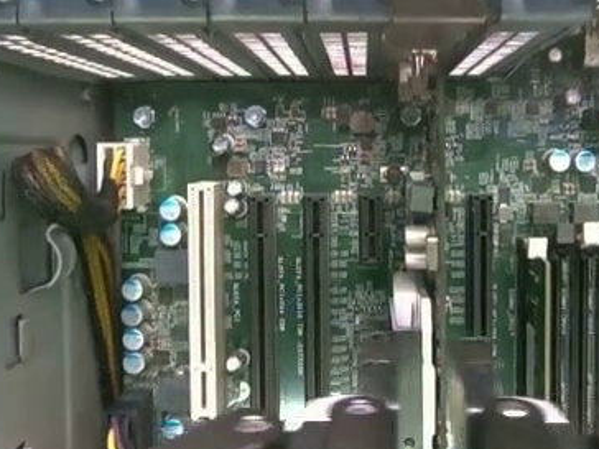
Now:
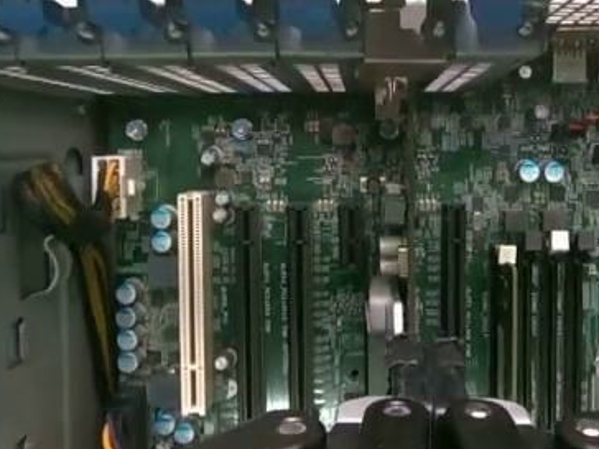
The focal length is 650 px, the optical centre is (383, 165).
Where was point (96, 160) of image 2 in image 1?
[101, 147]
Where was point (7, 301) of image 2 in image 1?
[6, 295]
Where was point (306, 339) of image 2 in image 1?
[323, 339]
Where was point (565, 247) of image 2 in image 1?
[598, 240]
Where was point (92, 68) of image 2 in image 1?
[100, 38]
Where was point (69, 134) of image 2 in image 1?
[74, 118]
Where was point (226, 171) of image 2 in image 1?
[238, 160]
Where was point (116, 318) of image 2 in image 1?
[121, 315]
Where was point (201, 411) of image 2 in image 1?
[212, 415]
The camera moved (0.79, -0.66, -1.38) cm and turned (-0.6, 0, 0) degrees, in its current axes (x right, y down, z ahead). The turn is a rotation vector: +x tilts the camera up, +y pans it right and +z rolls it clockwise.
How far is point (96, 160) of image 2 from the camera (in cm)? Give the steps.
Same point in image 1: (101, 147)
Lens distortion: small
Without the rotation = (101, 147) rotated by (0.6, 0, 0) degrees = (101, 140)
Disparity in y = 140 − 160 = -20 px
Pixels from centre = 140 − 165 = -25 px
Depth = (focal length × move down − pixels from centre × move ahead) ÷ disparity = (650 × (-0.66) − (-25) × (-1.38)) ÷ (-20) = (-429 − 34.5) ÷ (-20) = -463.5 ÷ (-20) = 23.2 cm
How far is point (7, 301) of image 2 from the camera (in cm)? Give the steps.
Same point in image 1: (6, 295)
Lens distortion: small
Without the rotation = (6, 295) rotated by (0.6, 0, 0) degrees = (7, 288)
Disparity in y = 288 − 301 = -13 px
Pixels from centre = 288 − 165 = 123 px
Depth = (focal length × move down − pixels from centre × move ahead) ÷ disparity = (650 × (-0.66) − 123 × (-1.38)) ÷ (-13) = (-429 − (-169.74)) ÷ (-13) = -259.26 ÷ (-13) = 19.9 cm
